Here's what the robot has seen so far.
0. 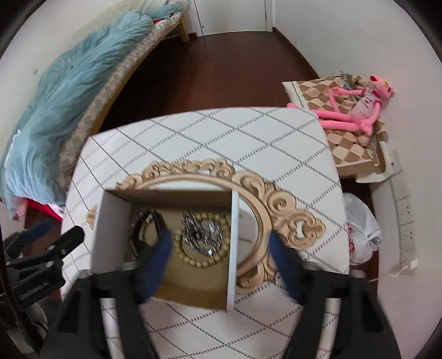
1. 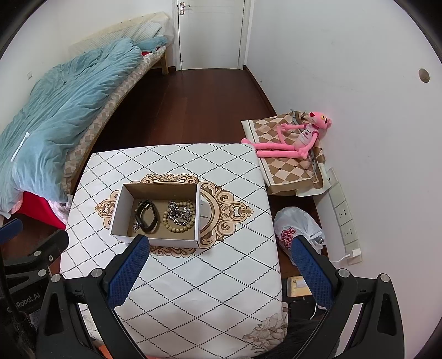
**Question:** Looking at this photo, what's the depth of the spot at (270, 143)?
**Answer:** approximately 82.8 cm

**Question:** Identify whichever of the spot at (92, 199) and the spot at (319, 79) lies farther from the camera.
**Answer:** the spot at (319, 79)

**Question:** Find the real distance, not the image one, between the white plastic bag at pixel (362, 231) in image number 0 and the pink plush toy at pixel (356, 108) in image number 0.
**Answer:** approximately 45.1 cm

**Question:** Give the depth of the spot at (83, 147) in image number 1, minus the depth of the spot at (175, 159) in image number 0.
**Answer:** 25.7 cm

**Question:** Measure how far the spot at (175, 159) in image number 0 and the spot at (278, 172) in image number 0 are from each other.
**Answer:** approximately 16.6 cm

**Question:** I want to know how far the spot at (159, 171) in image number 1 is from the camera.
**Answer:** approximately 44.8 cm

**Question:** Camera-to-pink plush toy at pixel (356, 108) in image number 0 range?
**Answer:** approximately 43.3 cm

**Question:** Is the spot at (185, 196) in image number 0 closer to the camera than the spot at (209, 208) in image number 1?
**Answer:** yes

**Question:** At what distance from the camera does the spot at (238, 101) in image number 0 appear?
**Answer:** approximately 91.7 cm

